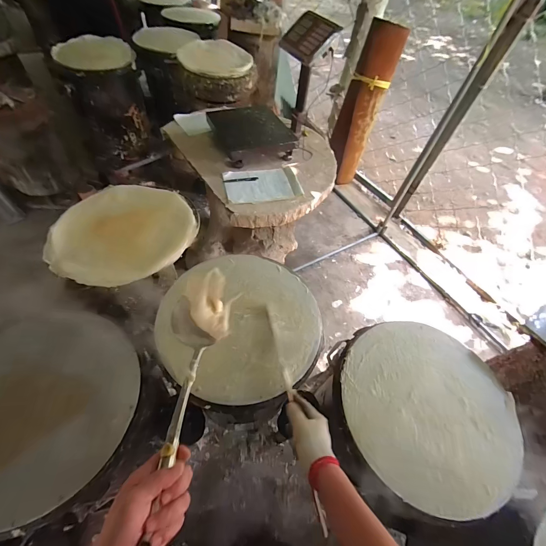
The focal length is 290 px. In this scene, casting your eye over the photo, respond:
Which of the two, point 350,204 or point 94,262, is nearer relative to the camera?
point 94,262

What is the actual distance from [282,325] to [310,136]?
1.11m

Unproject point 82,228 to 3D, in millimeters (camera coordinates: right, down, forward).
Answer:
(-558, -129, 836)

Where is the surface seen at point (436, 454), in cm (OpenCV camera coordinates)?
(32.8, 36.3, 57.2)

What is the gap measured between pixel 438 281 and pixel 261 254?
1411mm

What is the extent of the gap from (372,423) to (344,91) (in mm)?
2601

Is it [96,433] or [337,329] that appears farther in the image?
[337,329]

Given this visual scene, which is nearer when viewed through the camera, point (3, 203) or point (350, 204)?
point (3, 203)

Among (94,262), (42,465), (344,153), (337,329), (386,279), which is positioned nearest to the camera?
(42,465)

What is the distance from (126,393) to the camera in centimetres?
58.9

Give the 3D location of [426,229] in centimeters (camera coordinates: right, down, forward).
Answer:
(123.1, -35.0, 228.9)

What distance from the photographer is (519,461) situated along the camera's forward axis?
58.4 cm

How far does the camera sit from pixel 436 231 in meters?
2.29

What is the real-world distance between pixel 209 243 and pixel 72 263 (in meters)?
0.72

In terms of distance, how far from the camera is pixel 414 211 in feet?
8.13

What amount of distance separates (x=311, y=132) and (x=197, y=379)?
1.31 meters

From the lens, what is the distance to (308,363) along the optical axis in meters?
0.65

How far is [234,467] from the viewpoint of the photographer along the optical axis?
1.21 metres

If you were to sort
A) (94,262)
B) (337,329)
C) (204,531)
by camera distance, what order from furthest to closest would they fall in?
(337,329)
(204,531)
(94,262)

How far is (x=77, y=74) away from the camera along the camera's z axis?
60.70 inches

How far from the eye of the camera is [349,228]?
2144mm

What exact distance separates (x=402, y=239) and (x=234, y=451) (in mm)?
1738

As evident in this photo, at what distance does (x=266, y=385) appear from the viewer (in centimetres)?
61.4
